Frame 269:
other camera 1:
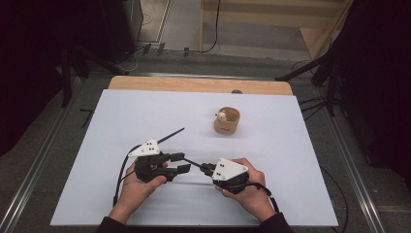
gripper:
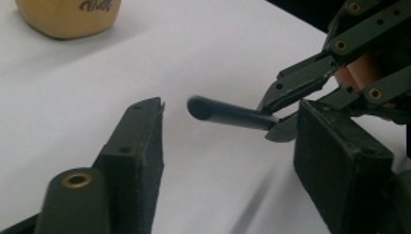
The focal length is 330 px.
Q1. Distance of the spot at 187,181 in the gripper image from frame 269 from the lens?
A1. 21.0 centimeters

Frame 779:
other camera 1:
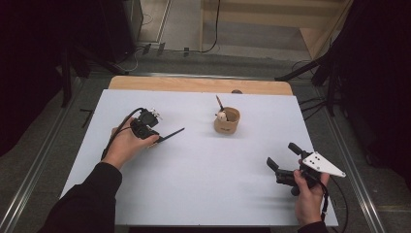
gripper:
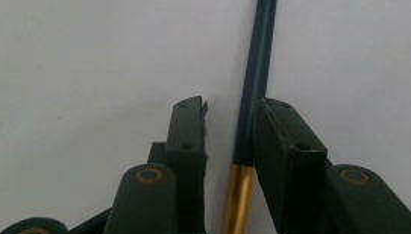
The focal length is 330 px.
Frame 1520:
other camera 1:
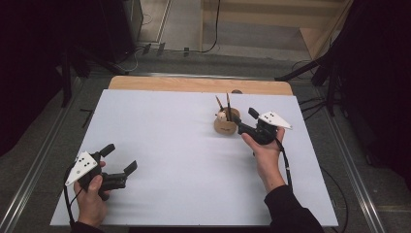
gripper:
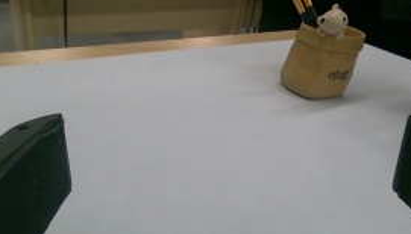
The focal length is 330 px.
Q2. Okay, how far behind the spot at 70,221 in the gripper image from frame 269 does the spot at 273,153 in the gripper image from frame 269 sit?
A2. 20.0 centimeters

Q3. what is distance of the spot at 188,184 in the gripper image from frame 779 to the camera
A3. 7.6 centimeters

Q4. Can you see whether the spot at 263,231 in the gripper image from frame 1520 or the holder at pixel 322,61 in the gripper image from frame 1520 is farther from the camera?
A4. the holder at pixel 322,61 in the gripper image from frame 1520

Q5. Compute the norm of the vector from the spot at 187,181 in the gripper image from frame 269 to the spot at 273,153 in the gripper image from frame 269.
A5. 8.3 centimeters

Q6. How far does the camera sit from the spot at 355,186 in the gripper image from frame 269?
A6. 7.5 centimeters

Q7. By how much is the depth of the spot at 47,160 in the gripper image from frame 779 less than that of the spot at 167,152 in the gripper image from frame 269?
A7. 10.5 centimeters

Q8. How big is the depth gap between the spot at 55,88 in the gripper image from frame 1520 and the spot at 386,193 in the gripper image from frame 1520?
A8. 6.9 centimeters

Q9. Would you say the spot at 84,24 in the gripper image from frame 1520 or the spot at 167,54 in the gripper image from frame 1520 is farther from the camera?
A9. the spot at 84,24 in the gripper image from frame 1520

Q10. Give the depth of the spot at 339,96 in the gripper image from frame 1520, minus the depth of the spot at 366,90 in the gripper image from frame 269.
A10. 26.6 centimeters

